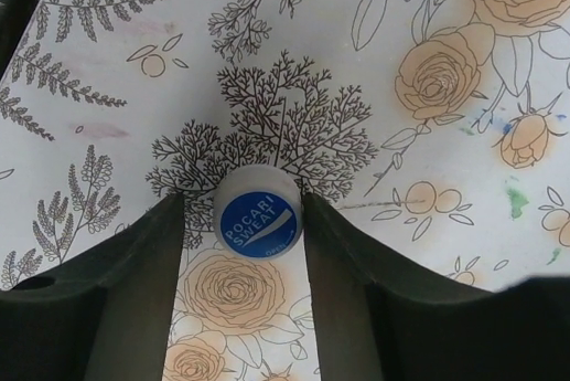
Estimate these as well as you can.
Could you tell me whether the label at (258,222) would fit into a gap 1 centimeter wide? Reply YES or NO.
NO

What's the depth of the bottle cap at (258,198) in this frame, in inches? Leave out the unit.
5.3

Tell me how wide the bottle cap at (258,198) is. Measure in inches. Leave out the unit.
1.1

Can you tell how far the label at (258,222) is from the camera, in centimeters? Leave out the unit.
13.6

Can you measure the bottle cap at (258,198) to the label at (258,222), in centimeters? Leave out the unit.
0.8

